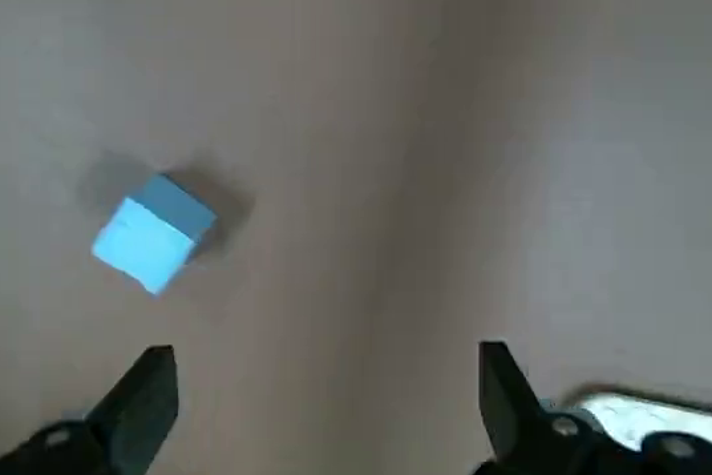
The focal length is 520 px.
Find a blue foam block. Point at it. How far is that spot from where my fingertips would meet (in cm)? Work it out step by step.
Where the fingertips would meet: at (332, 346), depth ~ 15.6 cm
Blue foam block: at (160, 224), depth ~ 37.4 cm
Ahead = object depth - fingertip depth = 37.4 - 15.6 = 21.8 cm
Right of the fingertips ~ -13.8 cm
Down from the fingertips ~ -1.2 cm
Total distance = sqrt(ahead**2 + right**2 + down**2) = sqrt(21.8**2 + (-13.8)**2 + (-1.2)**2) = 25.8 cm
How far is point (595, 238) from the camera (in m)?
0.450
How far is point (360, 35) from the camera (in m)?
0.402
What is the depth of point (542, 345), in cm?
47.9
